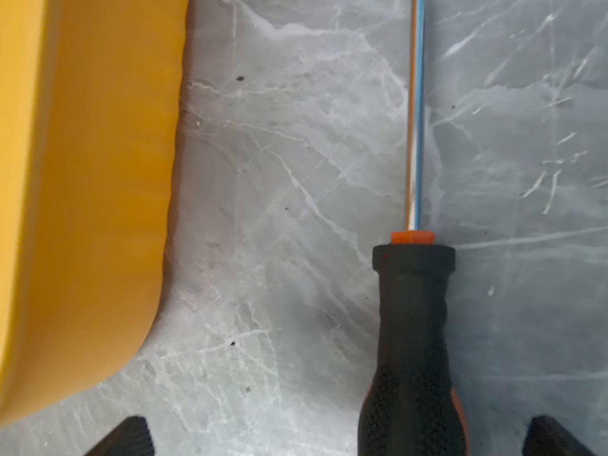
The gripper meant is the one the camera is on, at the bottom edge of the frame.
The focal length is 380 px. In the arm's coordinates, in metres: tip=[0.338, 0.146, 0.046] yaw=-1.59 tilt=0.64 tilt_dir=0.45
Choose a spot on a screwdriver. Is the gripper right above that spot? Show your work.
Screwdriver: at (411, 428)
Spot straight below the gripper: (356, 417)
Gap right in the image ≈ 0.016 m
Gap up in the image ≈ 0.000 m
Image right, in the arm's axes = (cos(yaw), sin(yaw)) = (cos(-1.59), sin(-1.59)) = (-0.019, -1.000)
Image up, in the arm's axes = (-sin(yaw), cos(yaw)) = (1.000, -0.019)
Move = gap right · image right + gap up · image up = 0.016 · (-0.019, -1.000) + 0.000 · (1.000, -0.019) = (0.000, -0.016) m
New position = tip + move = (0.338, 0.146) + (0.000, -0.016) = (0.338, 0.130) m
Distance to move = √(0.000² + (-0.016)²) = 0.016 m
Lined up (within 0.02 m)? 0.016 < 0.02, so yes
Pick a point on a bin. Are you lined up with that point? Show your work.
Bin: at (3, 7)
Spot straight below the gripper: (356, 417)
Gap right in the image ≈ -0.191 m
Gap up in the image ≈ 0.164 m
Image right, in the arm's axes = (cos(yaw), sin(yaw)) = (cos(-1.59), sin(-1.59)) = (-0.019, -1.000)
Image up, in the arm's axes = (-sin(yaw), cos(yaw)) = (1.000, -0.019)
Move = gap right · image right + gap up · image up = -0.191 · (-0.019, -1.000) + 0.164 · (1.000, -0.019) = (0.168, 0.188) m
New position = tip + move = (0.338, 0.146) + (0.168, 0.188) = (0.506, 0.334) m
Distance to move = √(0.168² + 0.188²) = 0.252 m
Lined up (within 0.02 m)? 0.252 ≥ 0.02, so no
